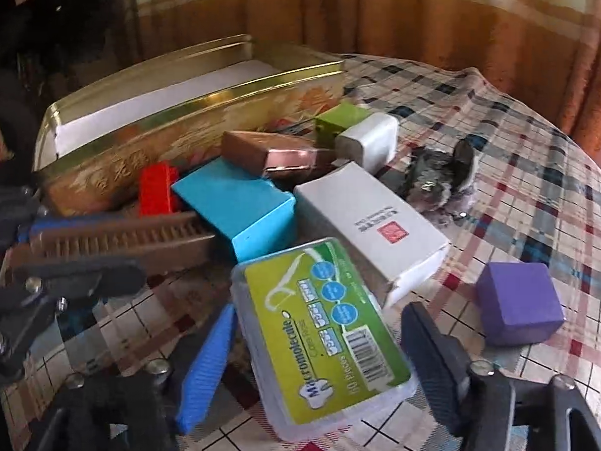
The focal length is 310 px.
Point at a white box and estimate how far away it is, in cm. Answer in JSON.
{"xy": [369, 228], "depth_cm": 14.1}
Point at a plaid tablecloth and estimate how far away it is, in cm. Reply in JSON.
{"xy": [537, 193], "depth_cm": 19.5}
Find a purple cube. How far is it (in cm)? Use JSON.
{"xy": [518, 302], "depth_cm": 11.4}
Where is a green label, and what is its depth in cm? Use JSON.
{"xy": [319, 332], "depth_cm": 10.5}
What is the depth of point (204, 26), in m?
0.877
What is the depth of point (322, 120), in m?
0.212
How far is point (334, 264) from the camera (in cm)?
12.6
